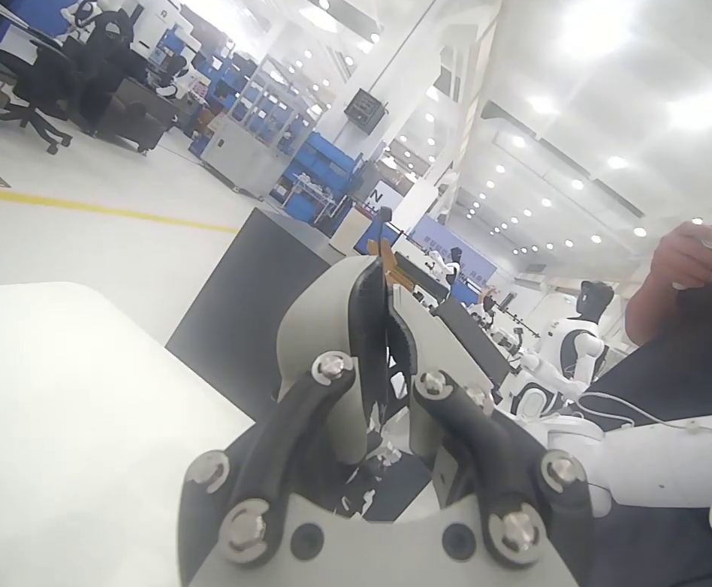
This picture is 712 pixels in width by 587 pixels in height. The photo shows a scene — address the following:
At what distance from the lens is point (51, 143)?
276.5cm

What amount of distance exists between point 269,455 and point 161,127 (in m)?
5.057

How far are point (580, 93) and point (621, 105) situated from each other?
544mm

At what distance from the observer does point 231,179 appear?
212.24 inches

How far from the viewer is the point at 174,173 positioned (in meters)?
4.322

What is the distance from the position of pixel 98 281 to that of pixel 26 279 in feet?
1.085

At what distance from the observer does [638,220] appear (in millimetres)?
5432

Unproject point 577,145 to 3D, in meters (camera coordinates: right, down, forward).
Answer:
(3.371, -2.275, 5.116)

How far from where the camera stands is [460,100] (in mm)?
5544

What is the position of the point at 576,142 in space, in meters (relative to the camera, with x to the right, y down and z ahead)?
(3.340, -2.297, 5.087)

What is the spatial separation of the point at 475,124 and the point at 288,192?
3626mm

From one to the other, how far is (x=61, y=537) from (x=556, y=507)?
0.449 metres

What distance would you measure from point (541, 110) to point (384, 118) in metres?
2.367

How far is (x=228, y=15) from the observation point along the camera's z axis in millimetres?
5878

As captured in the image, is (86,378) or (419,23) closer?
(86,378)

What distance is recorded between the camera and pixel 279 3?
228.65 inches

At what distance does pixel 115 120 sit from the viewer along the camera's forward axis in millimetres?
3620

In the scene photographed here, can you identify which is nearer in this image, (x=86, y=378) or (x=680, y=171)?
(x=86, y=378)

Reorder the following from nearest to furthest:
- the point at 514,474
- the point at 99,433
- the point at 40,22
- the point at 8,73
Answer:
the point at 514,474 < the point at 99,433 < the point at 8,73 < the point at 40,22

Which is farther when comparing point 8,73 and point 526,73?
point 526,73

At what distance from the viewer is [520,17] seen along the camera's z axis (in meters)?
3.964

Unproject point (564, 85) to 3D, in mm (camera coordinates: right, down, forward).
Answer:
(2721, -2743, 4367)

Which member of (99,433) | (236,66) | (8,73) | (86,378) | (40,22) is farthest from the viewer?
(236,66)
